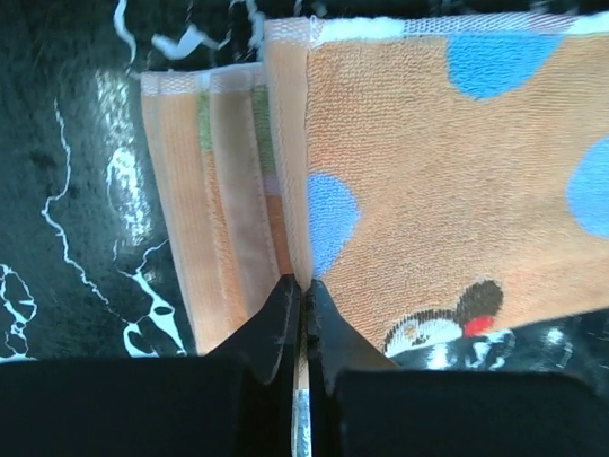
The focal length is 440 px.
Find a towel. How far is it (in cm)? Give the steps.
Pixel: (473, 160)
Endpoints: (466, 16), (476, 334)
Size in pixels = sqrt((476 - 466)**2 + (334 - 16)**2) = 318 px
Physical size ~ 12.4 cm
Distance from the camera = focal length * physical size / size in pixels = 440 * 12.4 / 318 = 17.2 cm
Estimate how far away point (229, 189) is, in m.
0.156
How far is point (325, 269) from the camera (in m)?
0.160
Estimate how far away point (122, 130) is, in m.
0.155
